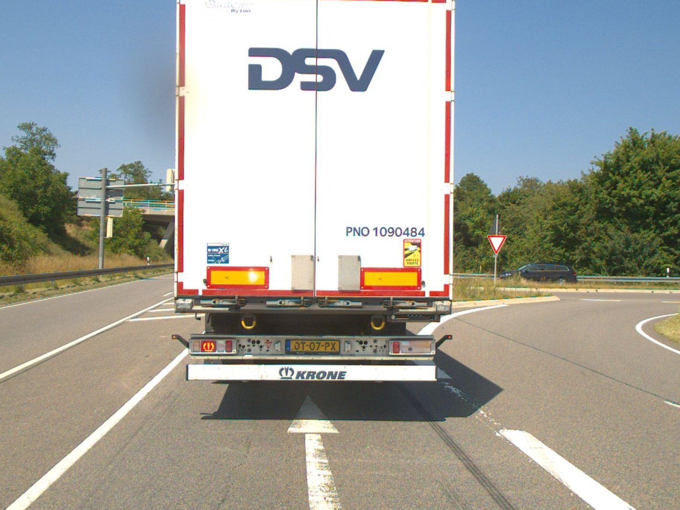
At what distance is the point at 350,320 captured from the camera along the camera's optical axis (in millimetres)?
8938

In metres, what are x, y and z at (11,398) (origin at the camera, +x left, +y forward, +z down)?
(3.54, 8.10, 1.46)

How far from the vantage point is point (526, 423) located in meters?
7.31

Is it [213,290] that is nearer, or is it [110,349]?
[213,290]

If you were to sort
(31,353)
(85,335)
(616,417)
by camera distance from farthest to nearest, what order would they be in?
(85,335) > (31,353) > (616,417)

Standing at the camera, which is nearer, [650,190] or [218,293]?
[218,293]

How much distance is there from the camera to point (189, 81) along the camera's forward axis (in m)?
7.03

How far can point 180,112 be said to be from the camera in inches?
262

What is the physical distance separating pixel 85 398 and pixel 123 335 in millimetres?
6480

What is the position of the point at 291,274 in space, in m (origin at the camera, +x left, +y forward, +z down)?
(0.47, 7.36, 0.18)

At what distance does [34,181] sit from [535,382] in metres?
67.8

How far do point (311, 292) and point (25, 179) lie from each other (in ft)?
223

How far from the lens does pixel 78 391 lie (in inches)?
338

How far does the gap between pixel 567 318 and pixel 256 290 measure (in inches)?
646

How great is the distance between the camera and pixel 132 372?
1000cm

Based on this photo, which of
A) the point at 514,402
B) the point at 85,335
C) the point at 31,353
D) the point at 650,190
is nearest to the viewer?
the point at 514,402

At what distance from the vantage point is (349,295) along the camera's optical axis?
6966 mm

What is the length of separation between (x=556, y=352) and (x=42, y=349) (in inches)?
335

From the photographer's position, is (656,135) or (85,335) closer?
(85,335)

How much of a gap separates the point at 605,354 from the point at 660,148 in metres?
44.5

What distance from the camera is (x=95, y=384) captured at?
9.04 metres

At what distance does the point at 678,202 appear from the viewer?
2049 inches

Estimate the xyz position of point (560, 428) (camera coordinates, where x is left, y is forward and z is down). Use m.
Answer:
(-2.03, 7.10, 1.52)
